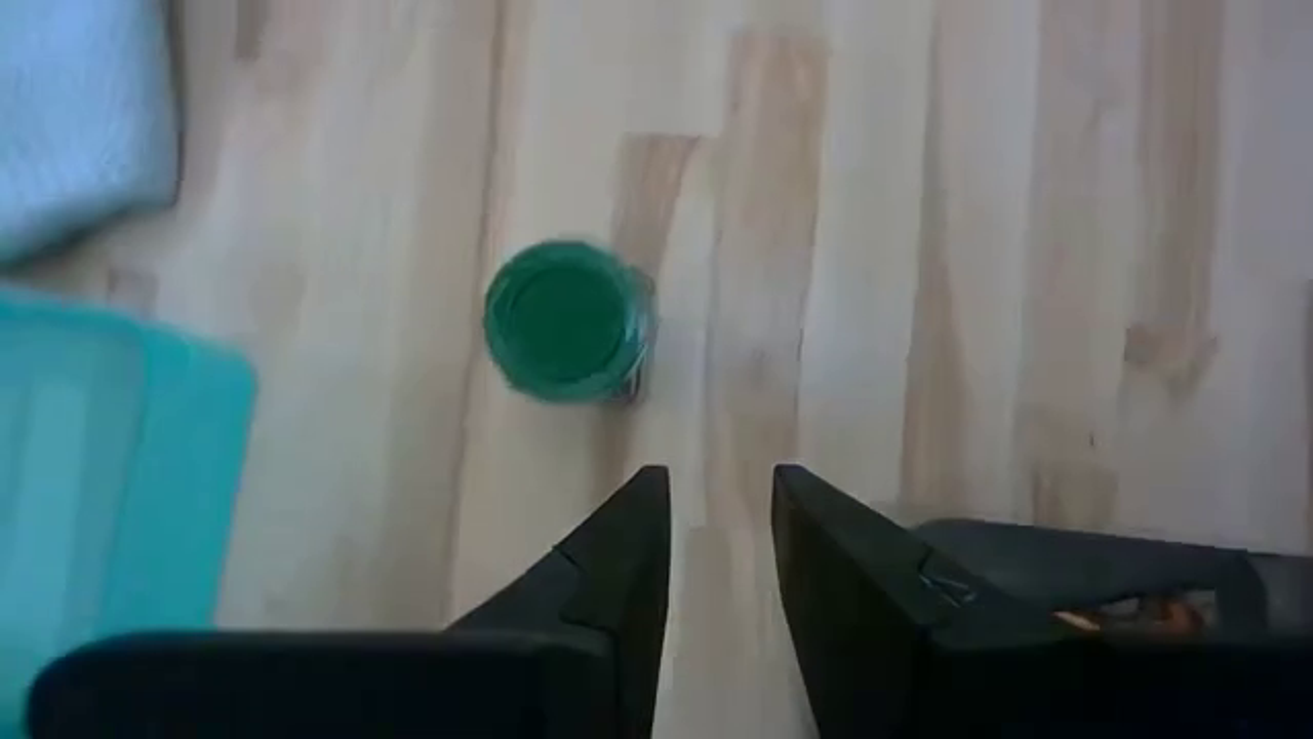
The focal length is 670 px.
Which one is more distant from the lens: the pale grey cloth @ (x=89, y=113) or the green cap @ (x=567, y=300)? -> pale grey cloth
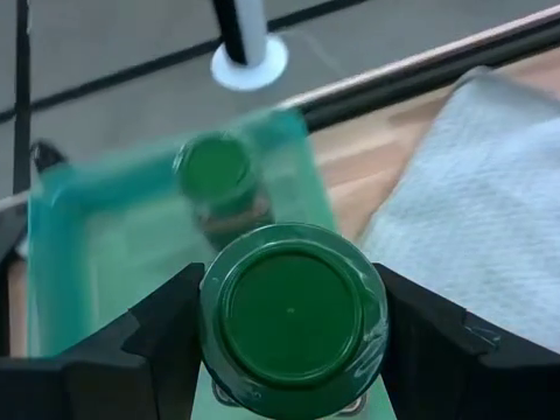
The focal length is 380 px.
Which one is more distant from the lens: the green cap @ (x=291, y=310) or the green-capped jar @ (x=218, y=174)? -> green-capped jar
